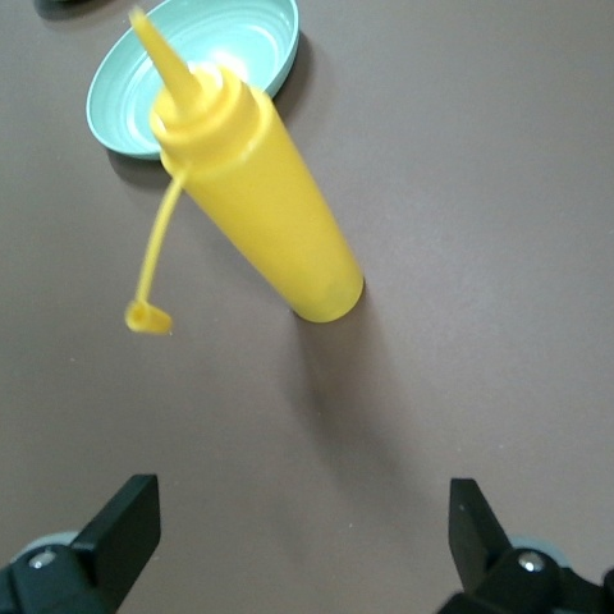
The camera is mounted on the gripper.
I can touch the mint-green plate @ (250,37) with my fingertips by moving 0.066 meters left, 0.261 meters up and 0.291 meters forward.
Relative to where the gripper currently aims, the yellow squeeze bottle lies 0.028 meters left and 0.112 meters up.
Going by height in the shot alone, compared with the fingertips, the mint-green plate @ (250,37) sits higher.
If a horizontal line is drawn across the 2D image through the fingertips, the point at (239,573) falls below it.
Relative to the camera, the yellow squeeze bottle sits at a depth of 0.172 meters.
